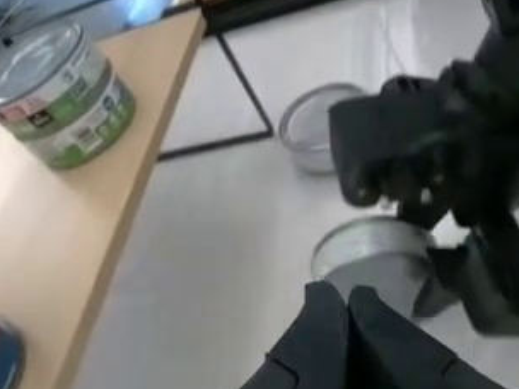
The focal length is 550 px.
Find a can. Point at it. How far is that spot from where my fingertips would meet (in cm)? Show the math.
Where the fingertips would meet: pixel (340, 317), depth ≈ 11.0 cm
Can: pixel (57, 96), depth ≈ 35.1 cm
Forward = object depth - fingertip depth = 35.1 - 11.0 = 24.1 cm
Right of the fingertips ≈ -15.8 cm
Down from the fingertips ≈ -9.8 cm
Total distance = √(forward² + right² + down²) = √(24.1² + (-15.8)² + (-9.8)²) = 30.4 cm
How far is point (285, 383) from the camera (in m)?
0.067
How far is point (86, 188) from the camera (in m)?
0.375
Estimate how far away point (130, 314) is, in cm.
50.0
